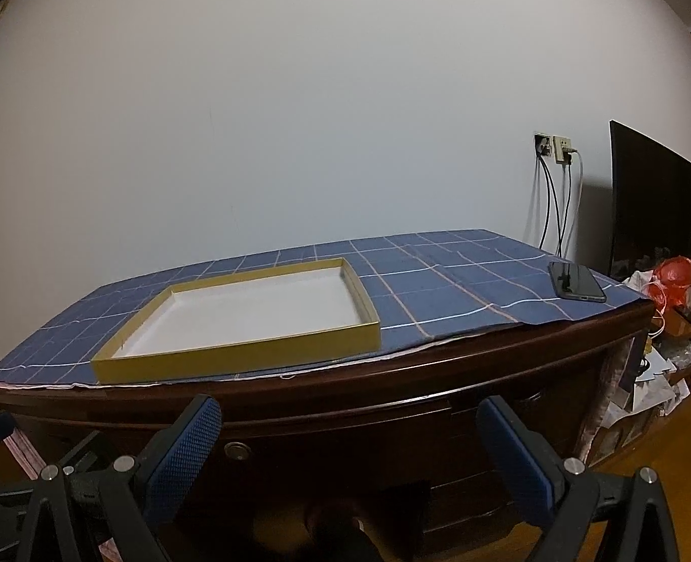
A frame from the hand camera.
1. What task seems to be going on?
It isn't clear, as the gripper is open and holding nothing in front of a desk with an empty shallow box and a phone on it.
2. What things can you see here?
I can see a shallow open box, a black phone, a blue checked cloth, a dark wooden desk, wall sockets with cables, a black screen, some clutter on the right and two gripper jaws.
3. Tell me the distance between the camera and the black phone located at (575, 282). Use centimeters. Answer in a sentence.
From the viewpoint of this photo, the black phone located at (575, 282) is 36.7 centimeters away.
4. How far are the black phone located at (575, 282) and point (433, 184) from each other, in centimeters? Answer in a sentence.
Going straight from the black phone located at (575, 282) to point (433, 184) covers 49.9 centimeters.
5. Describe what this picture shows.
A two-jawed gripper faces a dark wooden desk covered with a blue checked cloth, on which sit a shallow open box with a white inside and yellowish sides and a black phone, with a plain wall behind.
